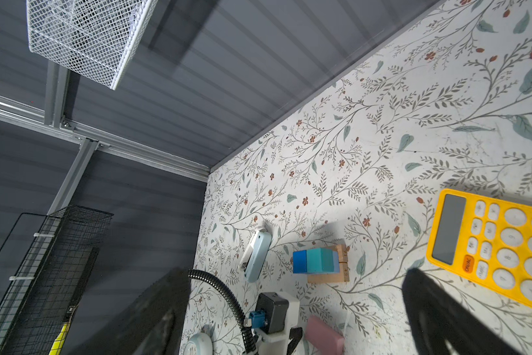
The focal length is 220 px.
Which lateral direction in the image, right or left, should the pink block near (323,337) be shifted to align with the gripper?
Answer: left
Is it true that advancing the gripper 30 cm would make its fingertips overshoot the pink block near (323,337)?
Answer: Yes
